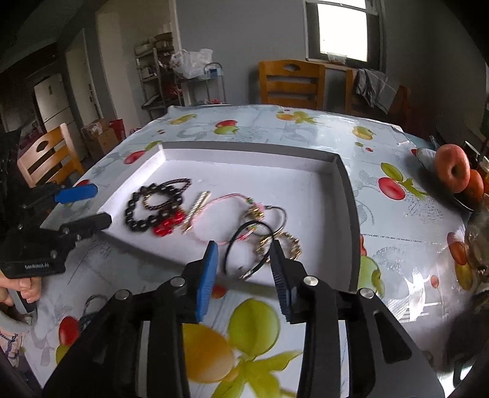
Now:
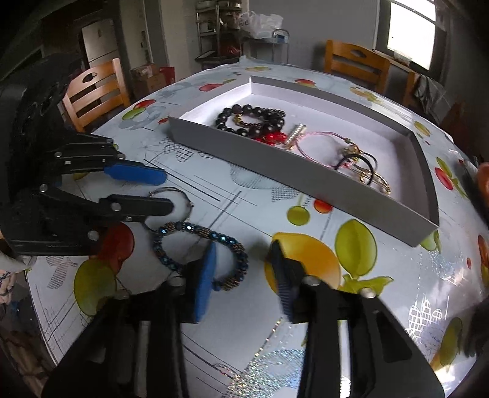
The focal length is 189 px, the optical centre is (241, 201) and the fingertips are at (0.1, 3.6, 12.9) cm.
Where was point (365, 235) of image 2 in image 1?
[264, 312]
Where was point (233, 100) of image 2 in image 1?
[145, 176]
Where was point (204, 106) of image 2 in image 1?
[118, 192]
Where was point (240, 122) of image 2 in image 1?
[147, 206]
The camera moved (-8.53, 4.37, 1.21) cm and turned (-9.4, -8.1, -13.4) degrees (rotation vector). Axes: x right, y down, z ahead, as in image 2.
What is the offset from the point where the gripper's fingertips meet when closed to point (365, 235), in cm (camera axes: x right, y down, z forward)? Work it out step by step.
Same point in image 1: (264, 312)
Lens distortion: too large to triangulate
Depth by eye ~ 13.2 cm
Right of the camera ~ 10.4 cm
Down from the camera ~ 2.9 cm
Offset = (right, down, depth) - fingertips = (10.4, 2.9, 13.2) - (0.1, 3.6, 12.9) = (10.3, -0.7, 0.3) cm
Would closing now pinch that exact spot? no
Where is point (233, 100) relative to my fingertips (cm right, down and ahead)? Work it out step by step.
Same point in image 1: (145, 176)
Lens distortion: too large to triangulate
Depth by eye ~ 27.7 cm
Right of the camera ~ -1.4 cm
Down from the camera ~ -16.4 cm
Offset = (right, down, depth) - fingertips = (-1.4, -16.4, 27.7) - (0.1, 3.6, 12.9) = (-1.5, -20.0, 14.8) cm
Would closing now pinch that exact spot? no
